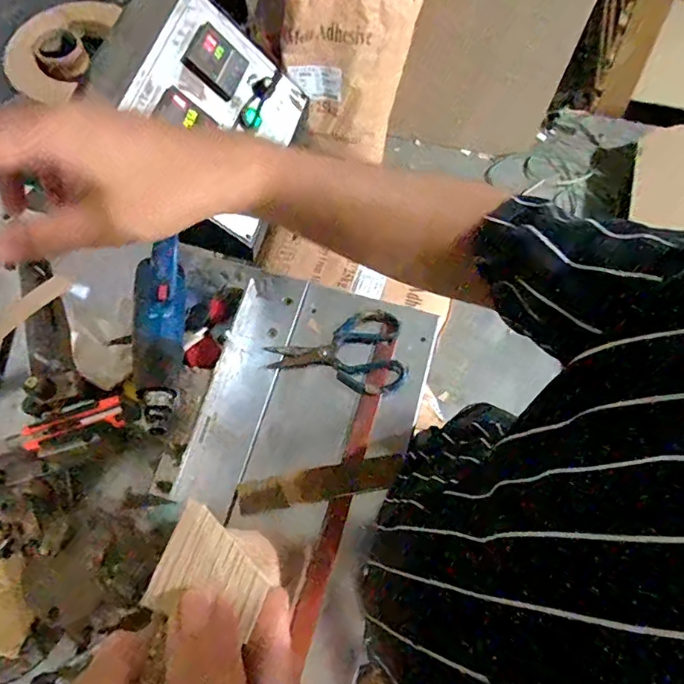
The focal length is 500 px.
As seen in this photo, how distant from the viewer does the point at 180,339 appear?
71.4cm

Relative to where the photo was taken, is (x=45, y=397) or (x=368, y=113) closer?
(x=45, y=397)

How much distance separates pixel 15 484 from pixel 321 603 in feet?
1.46

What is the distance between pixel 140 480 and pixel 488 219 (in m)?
0.60

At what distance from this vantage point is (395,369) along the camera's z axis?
764mm

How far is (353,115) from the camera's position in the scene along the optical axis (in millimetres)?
1654

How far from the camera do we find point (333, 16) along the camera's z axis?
138.1cm

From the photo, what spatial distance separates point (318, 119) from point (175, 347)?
3.976 ft

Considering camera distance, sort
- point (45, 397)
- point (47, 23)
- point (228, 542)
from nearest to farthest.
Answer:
point (228, 542) → point (45, 397) → point (47, 23)

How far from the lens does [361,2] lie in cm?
137.7

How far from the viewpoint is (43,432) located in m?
0.62

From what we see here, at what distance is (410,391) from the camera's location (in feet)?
2.50

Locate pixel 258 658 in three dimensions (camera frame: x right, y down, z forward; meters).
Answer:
(-0.027, 0.103, 0.159)

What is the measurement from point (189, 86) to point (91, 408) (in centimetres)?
43.3

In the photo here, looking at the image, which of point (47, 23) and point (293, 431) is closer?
point (293, 431)

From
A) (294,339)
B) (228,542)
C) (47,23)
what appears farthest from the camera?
(47,23)

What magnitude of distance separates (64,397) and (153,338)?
13.8 centimetres

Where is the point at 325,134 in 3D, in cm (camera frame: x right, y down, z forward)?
(-5.5, -69.6, 169.6)

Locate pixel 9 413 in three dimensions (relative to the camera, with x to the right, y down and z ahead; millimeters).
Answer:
(-509, 110, 761)

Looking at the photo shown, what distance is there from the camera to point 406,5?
143.9 cm

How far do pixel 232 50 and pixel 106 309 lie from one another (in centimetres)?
41.8

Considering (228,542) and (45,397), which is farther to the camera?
(45,397)

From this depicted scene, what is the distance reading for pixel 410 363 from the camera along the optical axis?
0.77m
